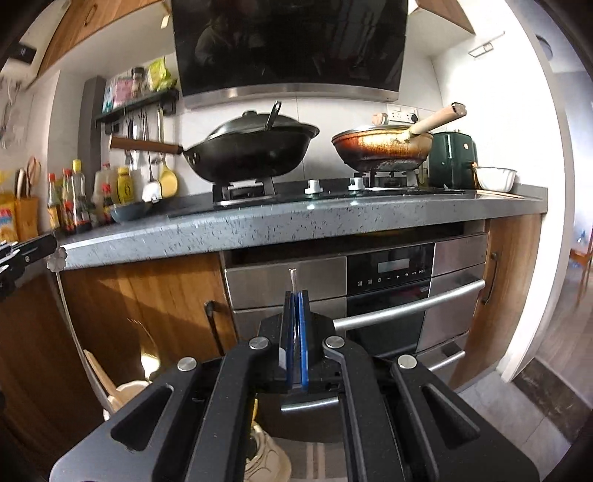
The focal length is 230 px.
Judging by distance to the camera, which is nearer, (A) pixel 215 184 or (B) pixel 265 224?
(B) pixel 265 224

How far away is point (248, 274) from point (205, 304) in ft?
0.29

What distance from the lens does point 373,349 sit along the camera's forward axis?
16.96 inches

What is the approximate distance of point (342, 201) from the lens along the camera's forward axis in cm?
35.8

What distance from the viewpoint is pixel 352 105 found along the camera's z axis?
0.82 m

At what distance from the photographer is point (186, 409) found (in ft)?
0.16

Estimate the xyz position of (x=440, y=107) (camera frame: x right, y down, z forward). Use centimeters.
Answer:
(76.2, -70.7, 84.8)

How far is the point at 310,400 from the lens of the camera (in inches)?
16.26

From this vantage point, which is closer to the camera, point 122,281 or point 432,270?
point 122,281

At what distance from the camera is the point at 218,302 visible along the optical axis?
36.0 cm

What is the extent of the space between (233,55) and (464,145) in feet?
3.19

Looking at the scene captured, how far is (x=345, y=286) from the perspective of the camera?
37.9 cm

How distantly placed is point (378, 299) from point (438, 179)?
0.72 meters

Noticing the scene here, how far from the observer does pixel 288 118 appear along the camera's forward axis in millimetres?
488

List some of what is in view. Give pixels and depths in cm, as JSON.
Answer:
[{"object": "black wok", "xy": [251, 152], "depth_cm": 46.5}, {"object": "brown frying pan", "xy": [382, 145], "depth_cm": 50.5}]

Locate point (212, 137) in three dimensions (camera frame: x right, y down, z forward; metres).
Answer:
(-0.176, -0.228, 0.434)

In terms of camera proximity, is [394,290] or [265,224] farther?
[394,290]

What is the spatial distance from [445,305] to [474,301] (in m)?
0.13
